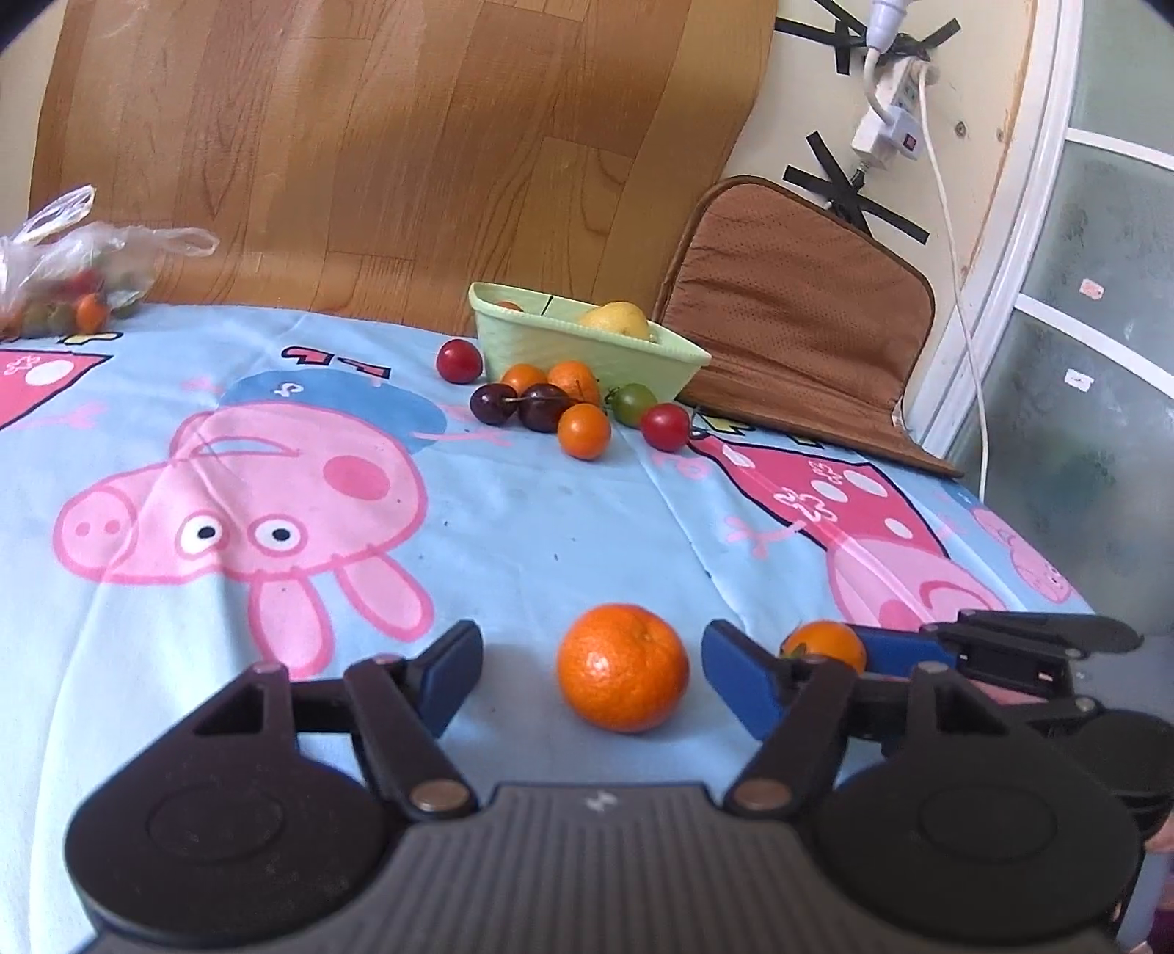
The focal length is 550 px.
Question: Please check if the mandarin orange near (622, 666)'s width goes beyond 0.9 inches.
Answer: Yes

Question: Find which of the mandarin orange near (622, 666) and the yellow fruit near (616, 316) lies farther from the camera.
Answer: That's the yellow fruit.

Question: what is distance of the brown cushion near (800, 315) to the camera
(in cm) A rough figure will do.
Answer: Roughly 55 centimetres from the viewpoint.

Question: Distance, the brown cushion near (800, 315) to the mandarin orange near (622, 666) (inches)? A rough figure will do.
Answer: 21 inches

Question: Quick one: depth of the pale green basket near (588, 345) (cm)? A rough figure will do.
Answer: Maybe 33 centimetres.

